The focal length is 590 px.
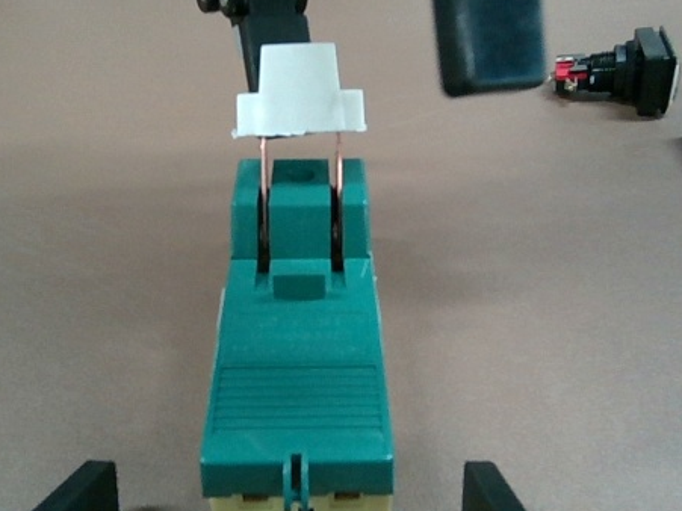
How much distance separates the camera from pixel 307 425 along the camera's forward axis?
131 millimetres

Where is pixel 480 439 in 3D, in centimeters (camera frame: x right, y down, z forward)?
(3.9, 5.2, 16.3)

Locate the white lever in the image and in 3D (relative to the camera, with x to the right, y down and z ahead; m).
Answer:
[300,91], at (-0.012, -0.048, 0.173)

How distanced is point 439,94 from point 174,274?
0.21 m

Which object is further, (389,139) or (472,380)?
(389,139)

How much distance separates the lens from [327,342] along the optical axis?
0.494 feet

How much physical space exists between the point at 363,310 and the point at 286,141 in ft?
0.53

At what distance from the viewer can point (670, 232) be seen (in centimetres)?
24.4

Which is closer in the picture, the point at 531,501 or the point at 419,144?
the point at 531,501

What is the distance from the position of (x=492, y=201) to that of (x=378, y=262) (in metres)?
0.07

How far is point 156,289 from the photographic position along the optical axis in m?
0.21

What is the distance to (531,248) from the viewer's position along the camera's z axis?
234 millimetres

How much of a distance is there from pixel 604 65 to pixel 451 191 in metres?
0.15

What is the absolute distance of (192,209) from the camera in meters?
0.25

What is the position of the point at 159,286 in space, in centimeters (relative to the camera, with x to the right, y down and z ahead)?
(-6.7, 1.1, 21.4)

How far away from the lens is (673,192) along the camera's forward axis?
0.27 m

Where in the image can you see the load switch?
[300, 374]

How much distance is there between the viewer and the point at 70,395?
17.4cm

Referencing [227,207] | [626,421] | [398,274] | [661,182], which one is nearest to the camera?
[626,421]
